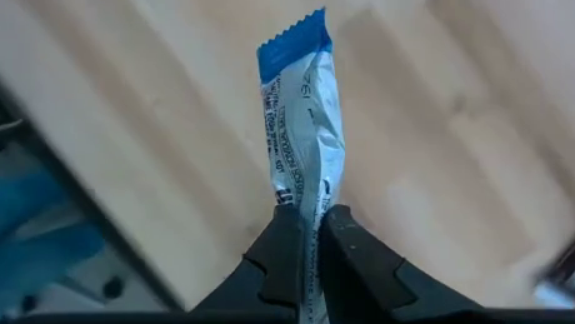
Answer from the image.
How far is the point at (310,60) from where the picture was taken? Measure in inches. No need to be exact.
4 inches

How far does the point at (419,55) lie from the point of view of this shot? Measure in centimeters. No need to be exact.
28 centimeters

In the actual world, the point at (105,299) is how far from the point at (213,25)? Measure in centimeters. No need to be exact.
137 centimeters

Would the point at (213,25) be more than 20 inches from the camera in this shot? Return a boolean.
false

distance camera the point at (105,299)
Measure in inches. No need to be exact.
55 inches

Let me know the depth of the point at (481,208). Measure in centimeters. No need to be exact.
30 centimeters

